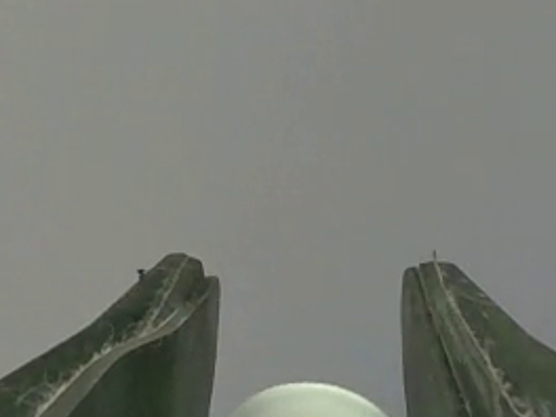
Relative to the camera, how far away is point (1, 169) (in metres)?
0.537

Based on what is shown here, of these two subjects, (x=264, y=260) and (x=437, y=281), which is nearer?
(x=437, y=281)

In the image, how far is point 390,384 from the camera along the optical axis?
2.126 ft

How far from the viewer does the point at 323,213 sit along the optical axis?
0.593 m

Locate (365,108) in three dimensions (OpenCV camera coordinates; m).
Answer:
(0.056, -0.064, 0.576)

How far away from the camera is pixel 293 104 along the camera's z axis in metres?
0.565

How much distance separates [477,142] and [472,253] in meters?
0.081

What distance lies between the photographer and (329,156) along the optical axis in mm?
581

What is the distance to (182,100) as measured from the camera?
0.548 m

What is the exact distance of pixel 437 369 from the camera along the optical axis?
0.109 m

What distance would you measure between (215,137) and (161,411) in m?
0.464

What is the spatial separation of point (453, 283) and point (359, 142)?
18.11 inches

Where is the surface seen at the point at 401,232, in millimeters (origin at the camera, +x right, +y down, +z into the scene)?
(83, 16, 611)

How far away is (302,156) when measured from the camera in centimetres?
57.7

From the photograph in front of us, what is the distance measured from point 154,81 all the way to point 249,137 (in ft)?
0.223

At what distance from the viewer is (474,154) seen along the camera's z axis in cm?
60.3

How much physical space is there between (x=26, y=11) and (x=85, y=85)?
0.052 m

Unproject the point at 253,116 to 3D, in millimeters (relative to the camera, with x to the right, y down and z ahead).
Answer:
(-14, -57, 561)

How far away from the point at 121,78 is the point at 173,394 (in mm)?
444
